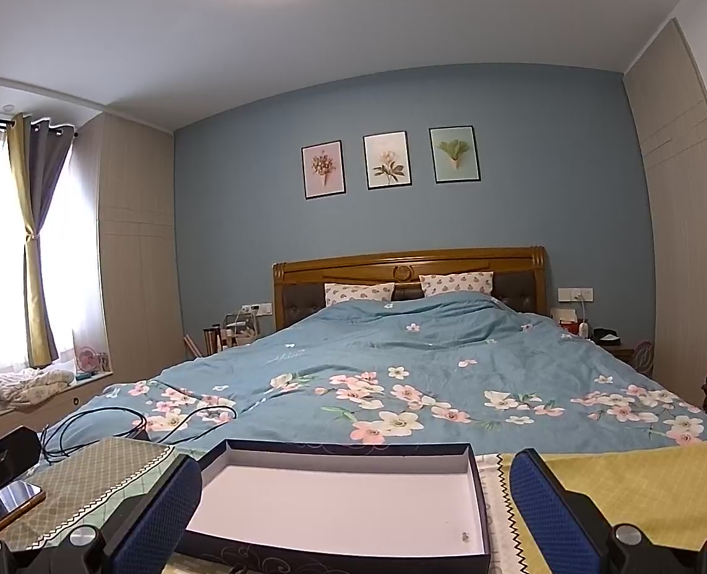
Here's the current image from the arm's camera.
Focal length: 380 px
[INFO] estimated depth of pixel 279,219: 274 cm
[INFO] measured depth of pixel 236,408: 97 cm
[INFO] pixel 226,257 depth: 287 cm
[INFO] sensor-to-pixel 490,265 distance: 227 cm
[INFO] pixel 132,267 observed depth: 250 cm
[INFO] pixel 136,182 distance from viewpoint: 257 cm
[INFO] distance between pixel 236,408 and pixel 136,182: 243 cm
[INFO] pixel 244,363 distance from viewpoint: 136 cm
